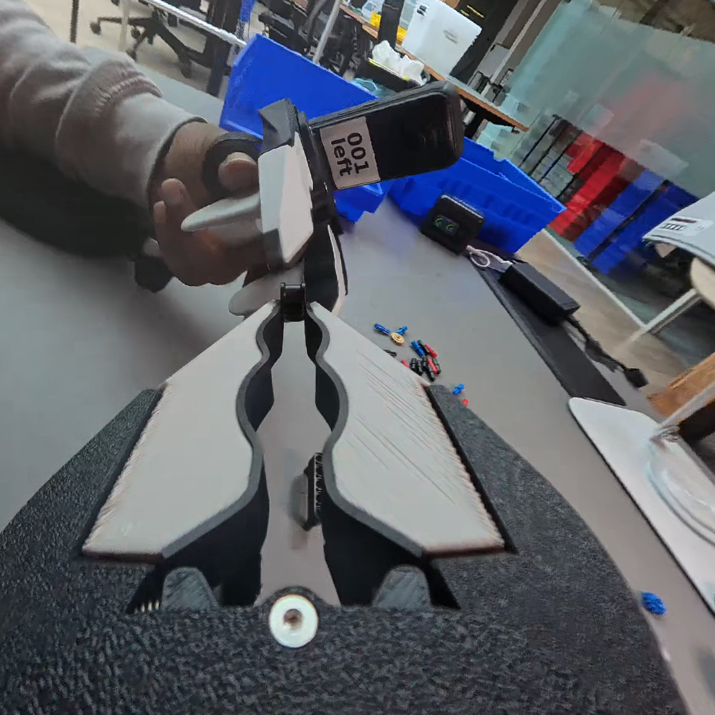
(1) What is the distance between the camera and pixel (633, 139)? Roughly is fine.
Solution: 174 in.
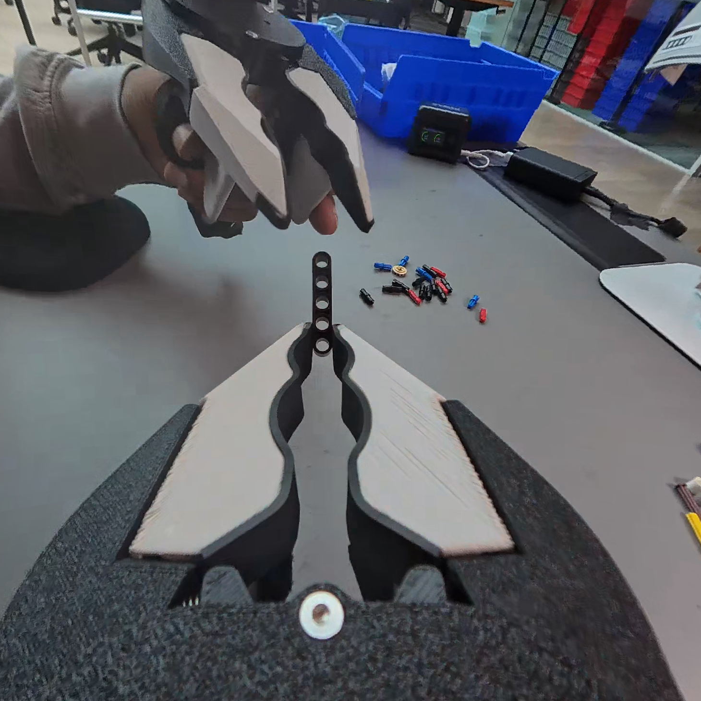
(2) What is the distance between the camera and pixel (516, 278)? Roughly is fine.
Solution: 15 in.
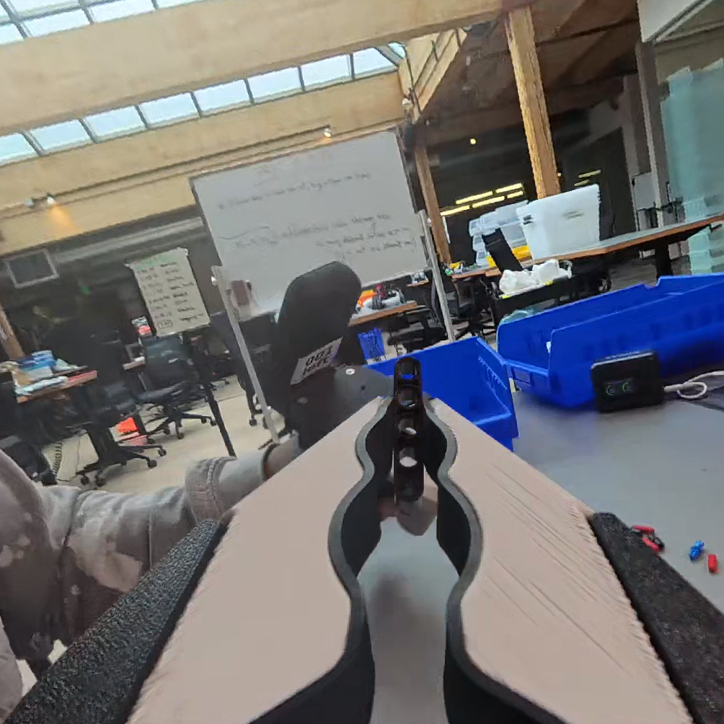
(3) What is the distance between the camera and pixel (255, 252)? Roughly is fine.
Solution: 105 in.
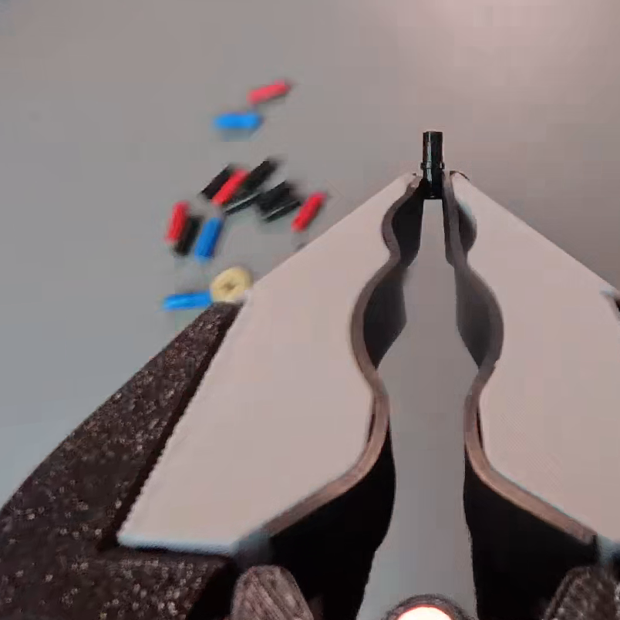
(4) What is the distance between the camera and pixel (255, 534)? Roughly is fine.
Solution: 3 in.
